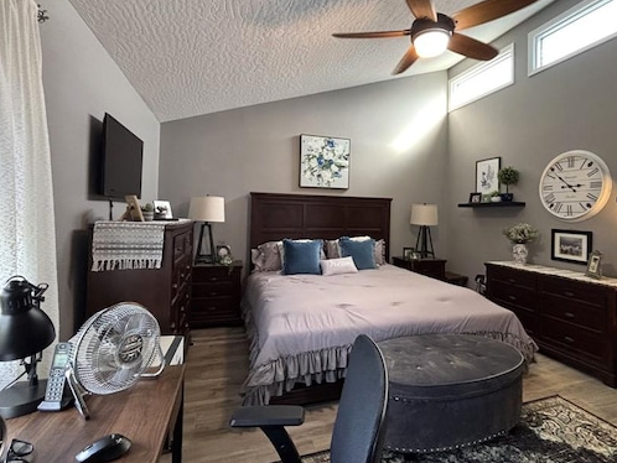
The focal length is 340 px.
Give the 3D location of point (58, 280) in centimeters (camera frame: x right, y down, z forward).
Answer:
(-132, 25, 198)

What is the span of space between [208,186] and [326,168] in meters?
1.58

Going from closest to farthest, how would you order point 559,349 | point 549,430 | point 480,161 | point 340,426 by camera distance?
1. point 340,426
2. point 549,430
3. point 559,349
4. point 480,161

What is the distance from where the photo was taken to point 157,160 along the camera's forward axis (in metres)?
4.27

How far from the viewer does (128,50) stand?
7.87 feet

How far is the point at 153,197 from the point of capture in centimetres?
409

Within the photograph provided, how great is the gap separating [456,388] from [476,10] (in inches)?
90.2

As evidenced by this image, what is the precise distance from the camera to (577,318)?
9.36ft

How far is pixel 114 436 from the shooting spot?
95cm

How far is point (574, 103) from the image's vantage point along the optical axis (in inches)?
127

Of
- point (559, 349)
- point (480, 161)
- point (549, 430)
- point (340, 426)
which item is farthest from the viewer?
point (480, 161)

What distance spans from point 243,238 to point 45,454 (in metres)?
3.71

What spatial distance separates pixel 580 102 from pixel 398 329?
3.01 m

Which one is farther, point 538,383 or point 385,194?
point 385,194

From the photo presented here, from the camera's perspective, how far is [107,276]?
2.21 m

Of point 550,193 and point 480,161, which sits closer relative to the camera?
point 550,193

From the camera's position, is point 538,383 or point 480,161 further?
point 480,161

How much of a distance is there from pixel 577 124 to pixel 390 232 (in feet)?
8.72

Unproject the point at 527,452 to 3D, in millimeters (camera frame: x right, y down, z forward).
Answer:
(1237, 1240, 1888)

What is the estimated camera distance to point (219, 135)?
14.7ft

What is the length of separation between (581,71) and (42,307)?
182 inches

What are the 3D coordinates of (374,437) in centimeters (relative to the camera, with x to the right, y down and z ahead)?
(13, 40, 68)

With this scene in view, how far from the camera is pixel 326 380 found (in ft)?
8.05
